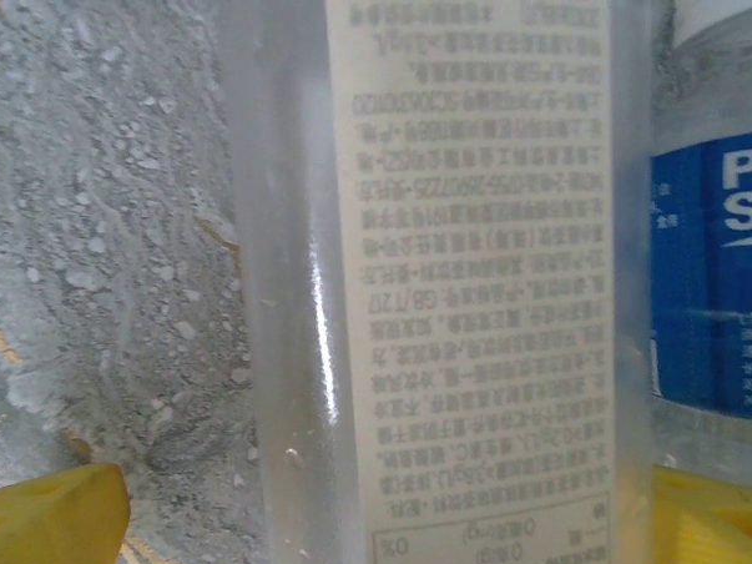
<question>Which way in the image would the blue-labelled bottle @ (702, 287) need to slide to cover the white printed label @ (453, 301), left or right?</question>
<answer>Left</answer>
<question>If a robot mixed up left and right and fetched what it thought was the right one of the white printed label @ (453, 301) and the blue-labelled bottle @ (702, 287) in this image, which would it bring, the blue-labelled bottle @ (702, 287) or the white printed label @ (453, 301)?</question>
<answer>The white printed label</answer>
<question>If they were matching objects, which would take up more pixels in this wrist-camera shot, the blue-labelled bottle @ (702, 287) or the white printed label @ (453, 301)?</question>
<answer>The white printed label</answer>
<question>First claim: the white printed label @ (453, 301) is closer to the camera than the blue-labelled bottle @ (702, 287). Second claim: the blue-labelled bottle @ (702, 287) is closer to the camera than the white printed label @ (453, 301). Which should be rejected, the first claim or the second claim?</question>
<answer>The second claim</answer>
